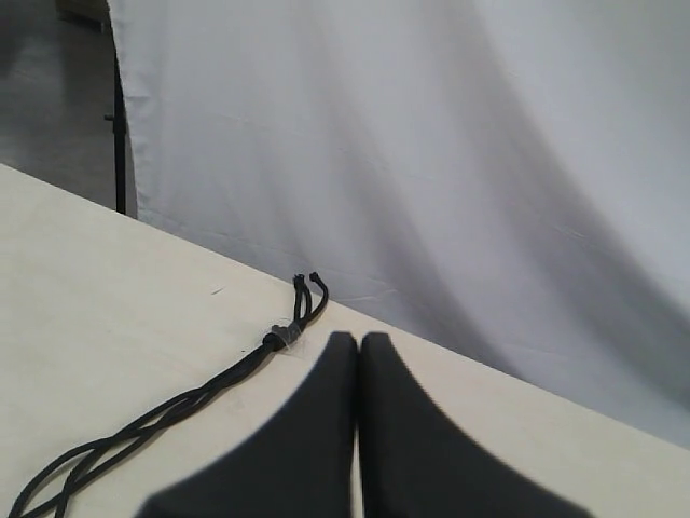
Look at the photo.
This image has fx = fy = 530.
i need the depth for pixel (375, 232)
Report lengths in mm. 1014
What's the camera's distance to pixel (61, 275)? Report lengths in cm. 68.6
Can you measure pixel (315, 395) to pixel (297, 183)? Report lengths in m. 0.973
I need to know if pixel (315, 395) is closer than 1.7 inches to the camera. No.
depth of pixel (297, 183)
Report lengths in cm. 104.8
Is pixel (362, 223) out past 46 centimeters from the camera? Yes.
